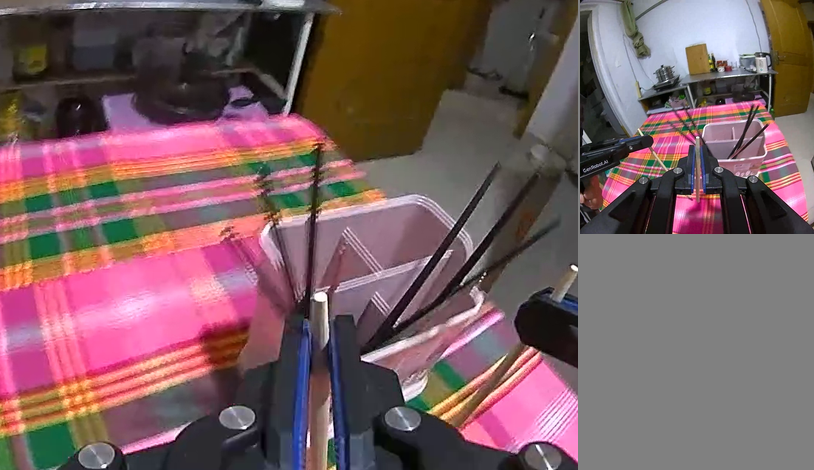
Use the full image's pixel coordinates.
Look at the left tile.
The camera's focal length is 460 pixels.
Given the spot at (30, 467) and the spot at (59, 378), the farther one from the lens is the spot at (59, 378).
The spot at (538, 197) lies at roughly 221.0 centimetres from the camera.
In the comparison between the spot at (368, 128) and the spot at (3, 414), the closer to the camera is the spot at (3, 414).
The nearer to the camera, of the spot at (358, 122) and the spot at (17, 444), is the spot at (17, 444).
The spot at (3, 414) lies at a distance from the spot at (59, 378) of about 5.7 centimetres.
